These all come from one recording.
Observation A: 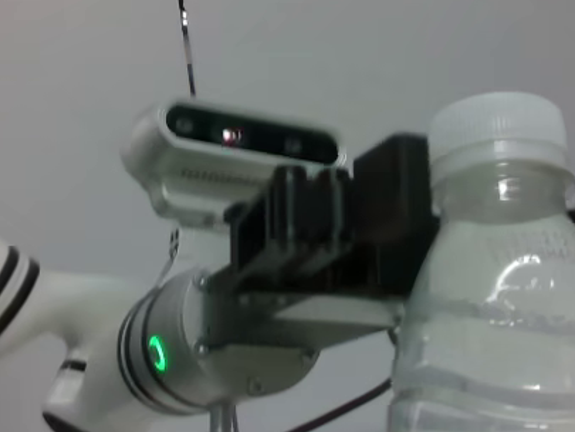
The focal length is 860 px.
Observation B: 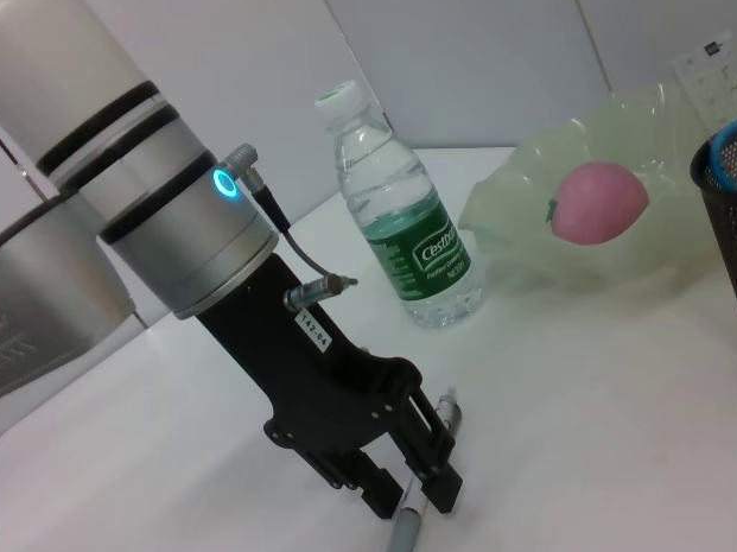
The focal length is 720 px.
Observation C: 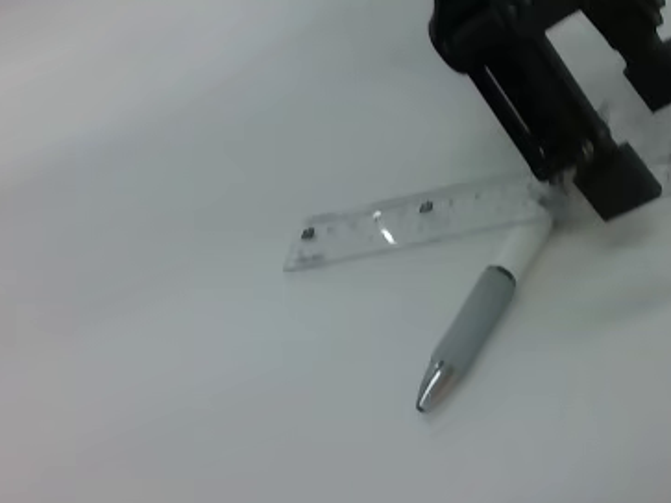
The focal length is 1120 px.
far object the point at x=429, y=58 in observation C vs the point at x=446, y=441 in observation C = point at x=429, y=58 in observation C
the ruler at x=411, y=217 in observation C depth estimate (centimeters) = 41.7
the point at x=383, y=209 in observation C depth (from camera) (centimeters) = 42.5
